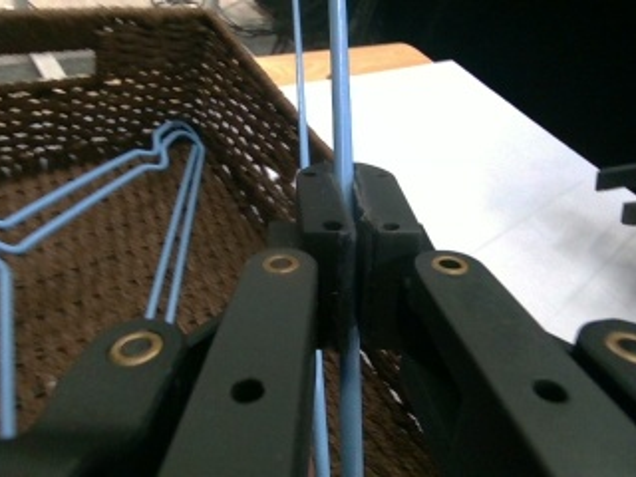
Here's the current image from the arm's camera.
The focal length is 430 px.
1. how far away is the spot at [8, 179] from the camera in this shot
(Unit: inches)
12.5
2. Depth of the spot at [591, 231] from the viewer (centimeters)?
52.4
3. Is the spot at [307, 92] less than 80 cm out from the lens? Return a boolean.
True
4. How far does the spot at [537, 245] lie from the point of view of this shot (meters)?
0.473
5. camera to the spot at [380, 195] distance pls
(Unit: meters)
0.104
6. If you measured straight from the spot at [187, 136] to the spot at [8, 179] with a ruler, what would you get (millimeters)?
144
